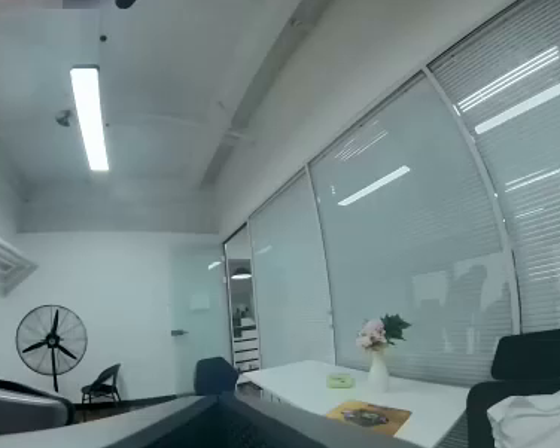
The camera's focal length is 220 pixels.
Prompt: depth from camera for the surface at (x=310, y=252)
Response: 1.819 m

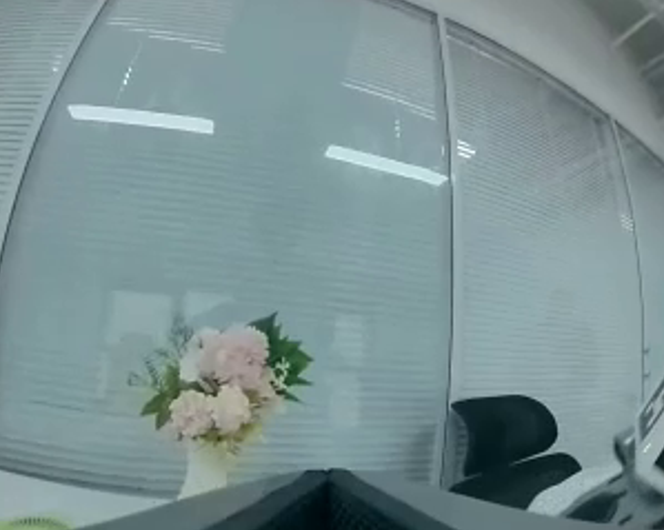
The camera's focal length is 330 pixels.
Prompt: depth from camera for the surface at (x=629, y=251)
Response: 1.180 m

